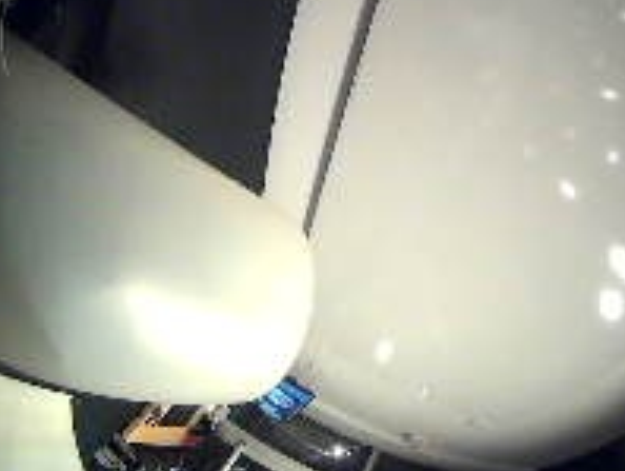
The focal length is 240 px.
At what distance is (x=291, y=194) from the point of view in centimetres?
65.9

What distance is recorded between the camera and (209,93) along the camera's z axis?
0.329 meters

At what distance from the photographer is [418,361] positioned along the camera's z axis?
81.2 centimetres

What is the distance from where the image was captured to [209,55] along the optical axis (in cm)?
28.8

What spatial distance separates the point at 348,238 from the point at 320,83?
397 millimetres

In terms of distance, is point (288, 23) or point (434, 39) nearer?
point (434, 39)

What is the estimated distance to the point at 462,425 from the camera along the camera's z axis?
0.962m

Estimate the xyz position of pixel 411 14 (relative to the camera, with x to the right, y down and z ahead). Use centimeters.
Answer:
(17.6, -39.6, 30.2)

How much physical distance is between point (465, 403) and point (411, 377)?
0.333 m

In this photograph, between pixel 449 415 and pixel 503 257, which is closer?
pixel 503 257

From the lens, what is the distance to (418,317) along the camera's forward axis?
69.6 cm

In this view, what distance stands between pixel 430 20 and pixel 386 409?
5.400 ft

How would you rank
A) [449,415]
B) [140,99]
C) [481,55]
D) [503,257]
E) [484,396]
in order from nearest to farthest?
[140,99] < [481,55] < [503,257] < [484,396] < [449,415]

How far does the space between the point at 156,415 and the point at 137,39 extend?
3.554 feet

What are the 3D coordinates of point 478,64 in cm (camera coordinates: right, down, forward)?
(29.1, -29.9, 30.1)

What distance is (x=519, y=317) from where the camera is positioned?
52.4 cm

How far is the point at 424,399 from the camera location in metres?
0.952

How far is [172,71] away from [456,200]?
564mm

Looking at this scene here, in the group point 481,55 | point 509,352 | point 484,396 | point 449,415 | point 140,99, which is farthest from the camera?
point 449,415

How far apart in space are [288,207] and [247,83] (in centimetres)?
36.3

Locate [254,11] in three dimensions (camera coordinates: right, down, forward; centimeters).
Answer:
(-10.4, -38.1, 30.1)

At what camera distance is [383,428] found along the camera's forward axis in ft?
4.482

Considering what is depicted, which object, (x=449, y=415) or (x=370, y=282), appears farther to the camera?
(x=449, y=415)
